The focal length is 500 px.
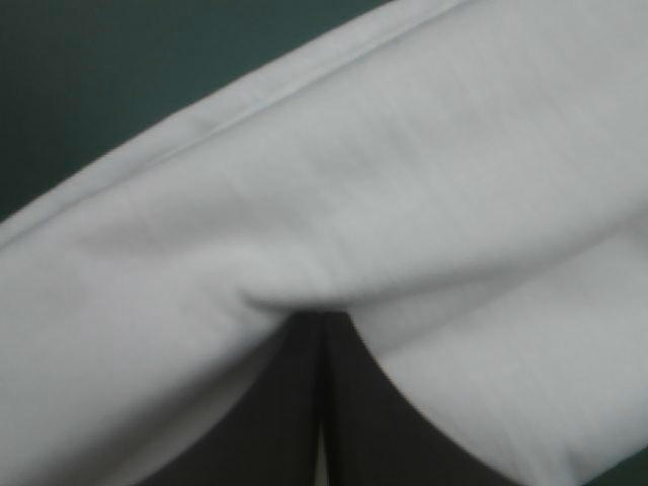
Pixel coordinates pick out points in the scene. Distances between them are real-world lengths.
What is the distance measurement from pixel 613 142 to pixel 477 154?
0.03 m

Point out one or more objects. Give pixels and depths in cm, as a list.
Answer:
- white cloth [405,203]: 11.3 cm

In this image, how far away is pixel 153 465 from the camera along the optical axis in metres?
0.12

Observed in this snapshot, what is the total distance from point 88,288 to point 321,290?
5.1cm

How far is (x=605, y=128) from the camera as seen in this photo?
0.12 metres

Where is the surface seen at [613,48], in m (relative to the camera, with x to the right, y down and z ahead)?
(0.070, -0.041, 0.121)

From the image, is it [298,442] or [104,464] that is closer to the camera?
[298,442]

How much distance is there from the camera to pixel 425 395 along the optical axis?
0.12 metres

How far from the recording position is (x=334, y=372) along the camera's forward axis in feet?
0.29

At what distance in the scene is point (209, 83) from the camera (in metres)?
0.12

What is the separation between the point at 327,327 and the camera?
0.11 m

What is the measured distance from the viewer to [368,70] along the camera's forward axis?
0.383 ft

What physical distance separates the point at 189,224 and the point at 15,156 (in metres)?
0.04

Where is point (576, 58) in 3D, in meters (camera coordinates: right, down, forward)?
(0.061, -0.038, 0.120)

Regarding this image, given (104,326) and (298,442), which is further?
(104,326)

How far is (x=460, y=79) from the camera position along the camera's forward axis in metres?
0.12

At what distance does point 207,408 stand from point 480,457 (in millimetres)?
66
